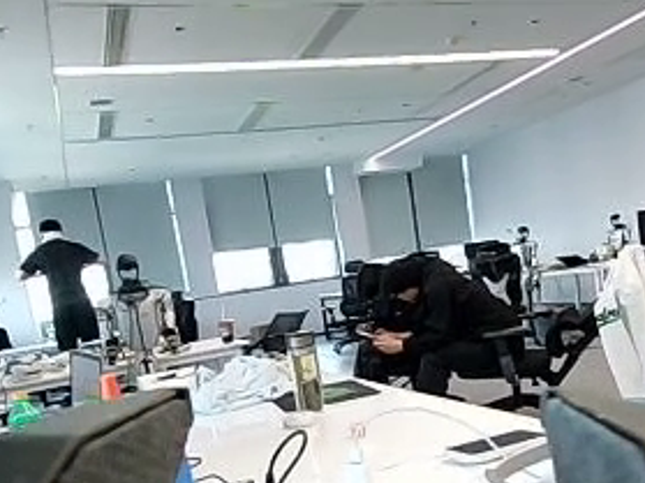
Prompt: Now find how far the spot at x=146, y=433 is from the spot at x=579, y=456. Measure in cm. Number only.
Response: 5.4

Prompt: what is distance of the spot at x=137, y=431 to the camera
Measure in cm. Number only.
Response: 8.3

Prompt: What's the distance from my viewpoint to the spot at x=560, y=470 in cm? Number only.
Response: 8.9

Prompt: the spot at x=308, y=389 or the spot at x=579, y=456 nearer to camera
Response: spot at x=579, y=456

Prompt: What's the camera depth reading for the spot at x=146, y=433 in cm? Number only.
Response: 8.6

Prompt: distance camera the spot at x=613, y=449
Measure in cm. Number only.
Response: 7.2

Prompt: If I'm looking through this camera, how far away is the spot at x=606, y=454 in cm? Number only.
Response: 7.4

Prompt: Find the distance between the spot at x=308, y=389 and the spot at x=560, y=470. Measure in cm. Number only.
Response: 141.3

